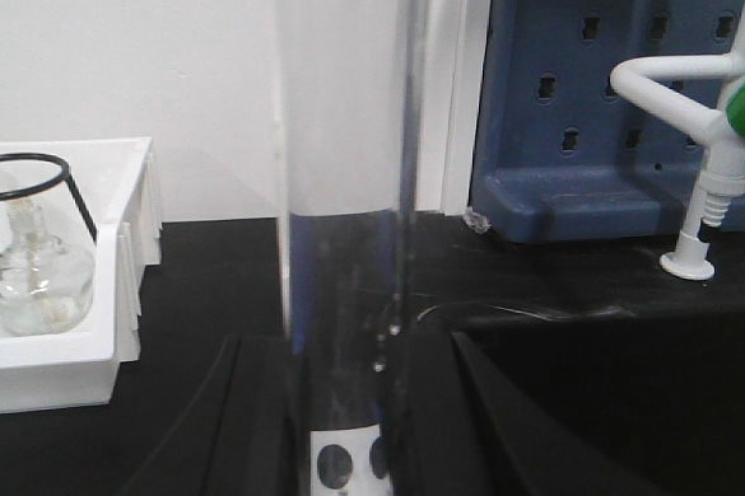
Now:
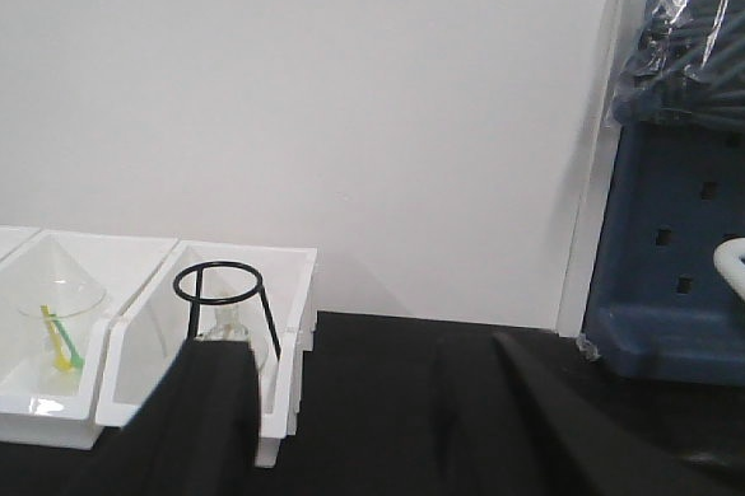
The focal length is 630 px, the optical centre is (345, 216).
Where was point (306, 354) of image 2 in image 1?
[150, 268]
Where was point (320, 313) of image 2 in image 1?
[168, 224]
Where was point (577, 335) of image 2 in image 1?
[464, 210]
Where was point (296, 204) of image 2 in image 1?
[117, 87]
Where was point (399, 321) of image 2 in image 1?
[266, 221]
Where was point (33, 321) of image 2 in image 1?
out of view
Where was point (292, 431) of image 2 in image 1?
[131, 355]
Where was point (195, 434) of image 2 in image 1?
on the gripper
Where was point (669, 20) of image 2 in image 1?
out of view
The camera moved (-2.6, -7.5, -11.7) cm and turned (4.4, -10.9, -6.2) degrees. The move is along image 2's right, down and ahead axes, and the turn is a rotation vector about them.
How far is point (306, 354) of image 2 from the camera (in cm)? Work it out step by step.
Match in image 1: (150, 268)
Lens distortion: small
With the camera's turn undone = (150, 268) rotated by (-4.4, 10.9, 6.2) degrees = (267, 300)
Shift in y = 300 - 354 = -54 px
Pixels from centre = 300 - 216 = 84 px
Depth = (focal length * move down - pixels from centre * move ahead) / shift = (630 * (-7.5) - 84 * (-11.7)) / (-54) = (-4725 - (-982.8)) / (-54) = -3742.2 / (-54) = 69.3 cm
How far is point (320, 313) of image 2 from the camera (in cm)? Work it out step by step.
Match in image 1: (168, 224)
Lens distortion: small
With the camera's turn undone = (168, 224) rotated by (-4.4, 10.9, 6.2) degrees = (289, 259)
Shift in y = 259 - 313 = -54 px
Pixels from centre = 259 - 216 = 43 px
Depth = (focal length * move down - pixels from centre * move ahead) / shift = (630 * (-7.5) - 43 * (-11.7)) / (-54) = (-4725 - (-503.1)) / (-54) = -4221.9 / (-54) = 78.2 cm
